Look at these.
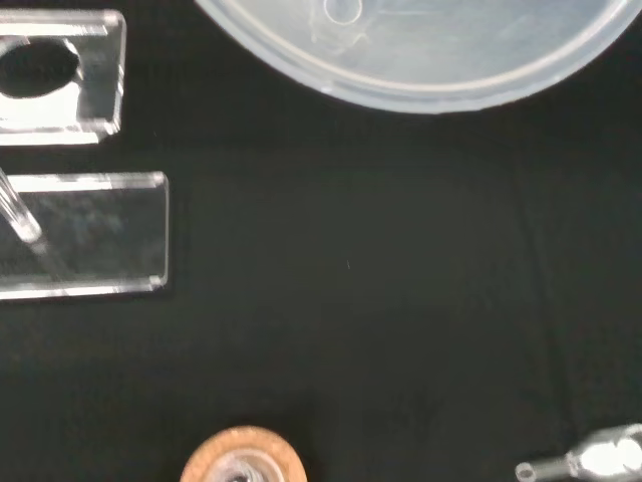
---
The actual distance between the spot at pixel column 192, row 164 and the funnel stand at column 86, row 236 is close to 10.1cm.
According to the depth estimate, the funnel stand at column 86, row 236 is 46.8cm from the camera.
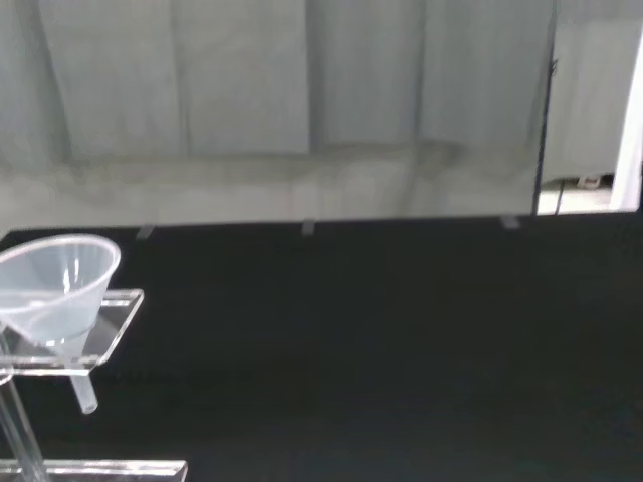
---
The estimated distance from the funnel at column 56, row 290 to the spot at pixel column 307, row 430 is 26.4cm.
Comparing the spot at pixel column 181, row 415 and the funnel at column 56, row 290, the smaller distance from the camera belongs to the funnel at column 56, row 290.
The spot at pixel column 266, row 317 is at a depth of 71.5cm.
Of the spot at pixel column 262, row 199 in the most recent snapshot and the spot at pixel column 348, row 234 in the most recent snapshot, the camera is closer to the spot at pixel column 348, row 234 in the most recent snapshot.
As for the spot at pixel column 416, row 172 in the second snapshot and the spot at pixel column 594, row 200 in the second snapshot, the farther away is the spot at pixel column 594, row 200 in the second snapshot.
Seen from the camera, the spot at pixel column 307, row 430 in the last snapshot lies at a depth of 55.6cm.
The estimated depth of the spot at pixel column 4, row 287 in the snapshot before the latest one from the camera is 44.5cm.
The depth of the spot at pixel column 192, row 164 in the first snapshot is 50.7cm.
